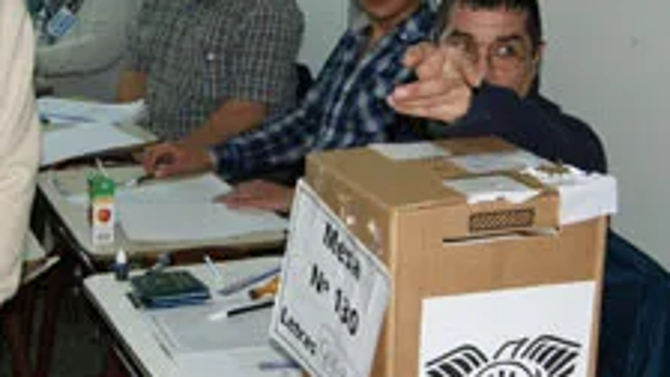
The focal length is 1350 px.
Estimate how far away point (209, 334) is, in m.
2.12
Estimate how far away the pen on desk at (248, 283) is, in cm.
230.9
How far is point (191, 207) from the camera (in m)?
2.75
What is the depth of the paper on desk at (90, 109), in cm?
375.0
